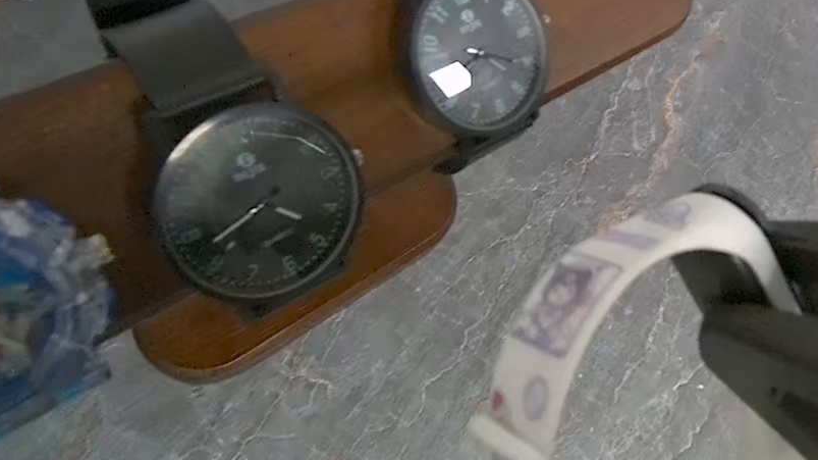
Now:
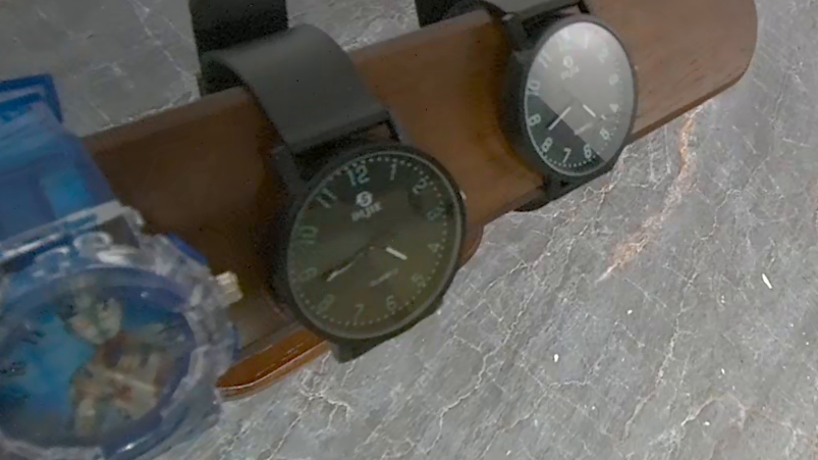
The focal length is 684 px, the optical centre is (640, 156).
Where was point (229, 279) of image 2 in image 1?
[99, 242]
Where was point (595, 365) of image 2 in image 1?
hidden
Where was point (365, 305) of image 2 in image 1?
[259, 265]
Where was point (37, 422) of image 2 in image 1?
out of view
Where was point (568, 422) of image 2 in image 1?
hidden
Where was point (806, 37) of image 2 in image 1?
out of view
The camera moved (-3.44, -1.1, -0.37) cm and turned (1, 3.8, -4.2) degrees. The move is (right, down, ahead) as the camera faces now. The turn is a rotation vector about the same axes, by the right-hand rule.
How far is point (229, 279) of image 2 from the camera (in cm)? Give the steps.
In image 1: (99, 242)
Lens distortion: small
Corrected for the turn = (99, 242) rotated by (-1, -3.8, 4.2) degrees = (14, 215)
Disparity in x = 14 - 229 = -215 px
Pixels from centre = 14 - 640 = -626 px
Depth = (focal length * move right - pixels from centre * move ahead) / disparity = (684 * (-3.44) - (-626) * (-0.37)) / (-215) = (-2352.96 - 231.62) / (-215) = -2584.58 / (-215) = 12.0 cm
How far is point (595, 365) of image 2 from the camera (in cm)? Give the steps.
In image 1: hidden, so can't triangulate
Depth by eye: about 32.8 cm
